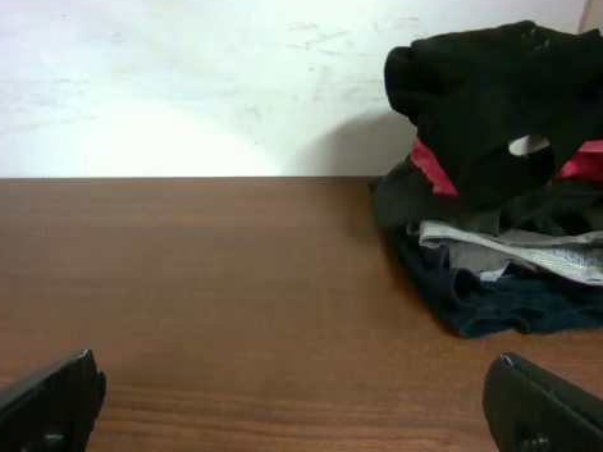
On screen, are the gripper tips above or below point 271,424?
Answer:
The gripper tips appear above point 271,424 in the photo.
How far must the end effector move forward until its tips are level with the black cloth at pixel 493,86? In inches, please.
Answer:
Roughly 10.6 in ahead of the tips.
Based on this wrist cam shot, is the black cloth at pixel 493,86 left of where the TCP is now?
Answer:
no
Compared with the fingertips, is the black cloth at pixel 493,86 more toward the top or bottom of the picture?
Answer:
The black cloth at pixel 493,86 is closer to the top edge than the fingertips.
